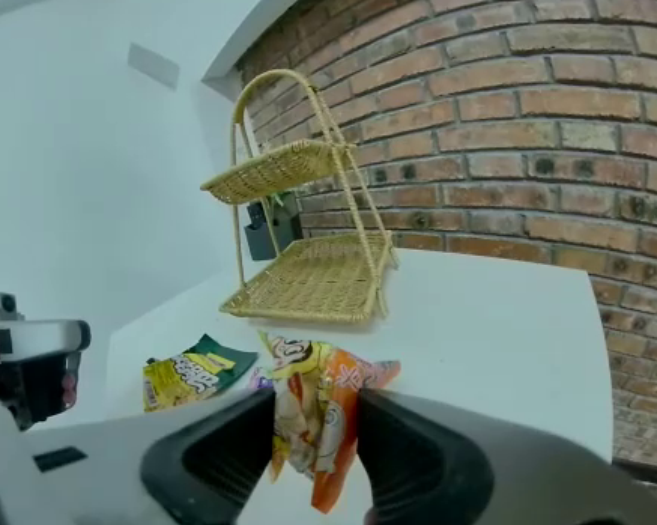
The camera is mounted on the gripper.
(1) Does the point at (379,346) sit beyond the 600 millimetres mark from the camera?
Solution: no
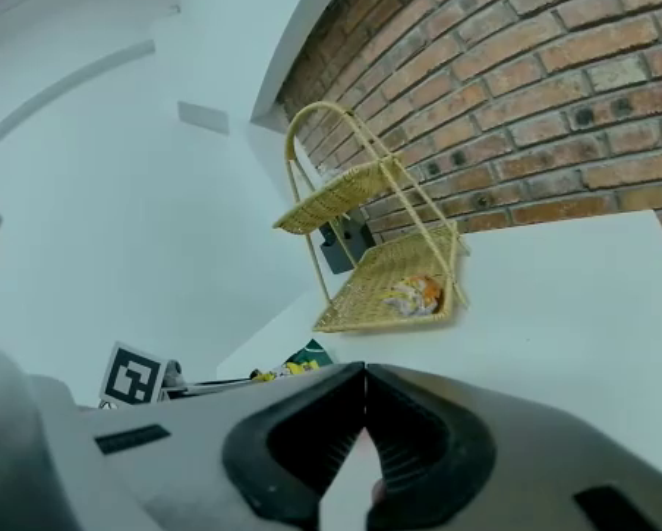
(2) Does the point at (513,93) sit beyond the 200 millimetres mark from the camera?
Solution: yes
